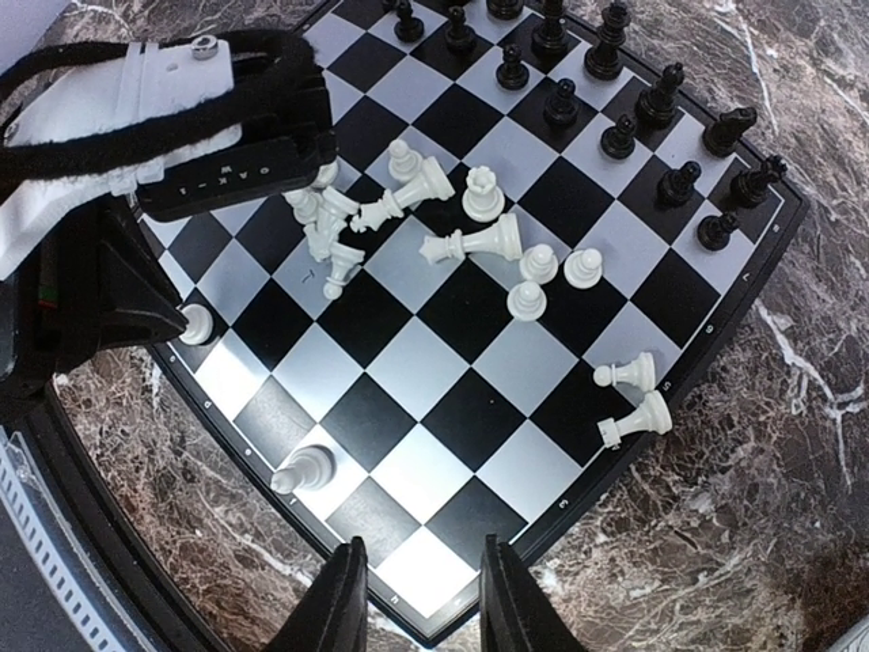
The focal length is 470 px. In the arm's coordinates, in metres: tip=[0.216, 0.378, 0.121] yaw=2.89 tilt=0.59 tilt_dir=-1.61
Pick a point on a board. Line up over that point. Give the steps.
Board: at (454, 410)
Going straight down, the gripper lands at: (456, 481)
Gap right in the picture ≈ -0.001 m
Gap up in the picture ≈ 0.029 m
Picture right, in the arm's axes = (cos(yaw), sin(yaw)) = (cos(2.89), sin(2.89)) = (-0.969, 0.249)
Picture up, in the arm's axes = (-sin(yaw), cos(yaw)) = (-0.249, -0.969)
Move = gap right × picture right + gap up × picture up = -0.001 × (-0.969, 0.249) + 0.029 × (-0.249, -0.969) = (-0.006, -0.028) m
Target = tip + move = (0.216, 0.378) + (-0.006, -0.028) = (0.210, 0.350) m
Distance to move = √((-0.006)² + (-0.028)²) = 0.029 m
Lined up already (within 0.02 m)? 0.029 ≥ 0.02, so no
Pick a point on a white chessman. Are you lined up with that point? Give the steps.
White chessman: at (649, 417)
Going straight down, the gripper lands at: (456, 481)
Gap right in the picture ≈ 0.076 m
Gap up in the picture ≈ 0.025 m
Picture right, in the arm's axes = (cos(yaw), sin(yaw)) = (cos(2.89), sin(2.89)) = (-0.969, 0.249)
Picture up, in the arm's axes = (-sin(yaw), cos(yaw)) = (-0.249, -0.969)
Move = gap right × picture right + gap up × picture up = 0.076 × (-0.969, 0.249) + 0.025 × (-0.249, -0.969) = (-0.080, -0.005) m
Target = tip + move = (0.216, 0.378) + (-0.080, -0.005) = (0.136, 0.373) m
Distance to move = √((-0.080)² + (-0.005)²) = 0.080 m
Lined up (within 0.02 m)? 0.080 ≥ 0.02, so no
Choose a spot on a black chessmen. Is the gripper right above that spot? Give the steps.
Black chessmen: at (604, 67)
Going straight down, the gripper lands at: (456, 481)
Gap right in the picture ≈ 0.077 m
Gap up in the picture ≈ 0.184 m
Picture right, in the arm's axes = (cos(yaw), sin(yaw)) = (cos(2.89), sin(2.89)) = (-0.969, 0.249)
Picture up, in the arm's axes = (-sin(yaw), cos(yaw)) = (-0.249, -0.969)
Move = gap right × picture right + gap up × picture up = 0.077 × (-0.969, 0.249) + 0.184 × (-0.249, -0.969) = (-0.120, -0.159) m
Target = tip + move = (0.216, 0.378) + (-0.120, -0.159) = (0.096, 0.219) m
Distance to move = √((-0.120)² + (-0.159)²) = 0.199 m
Lined up (within 0.02 m)? 0.199 ≥ 0.02, so no
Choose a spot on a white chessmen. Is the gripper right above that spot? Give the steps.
White chessmen: at (484, 200)
Going straight down, the gripper lands at: (456, 481)
Gap right in the picture ≈ 0.014 m
Gap up in the picture ≈ 0.113 m
Picture right, in the arm's axes = (cos(yaw), sin(yaw)) = (cos(2.89), sin(2.89)) = (-0.969, 0.249)
Picture up, in the arm's axes = (-sin(yaw), cos(yaw)) = (-0.249, -0.969)
Move = gap right × picture right + gap up × picture up = 0.014 × (-0.969, 0.249) + 0.113 × (-0.249, -0.969) = (-0.042, -0.106) m
Target = tip + move = (0.216, 0.378) + (-0.042, -0.106) = (0.174, 0.272) m
Distance to move = √((-0.042)² + (-0.106)²) = 0.114 m
Lined up (within 0.02 m)? 0.114 ≥ 0.02, so no
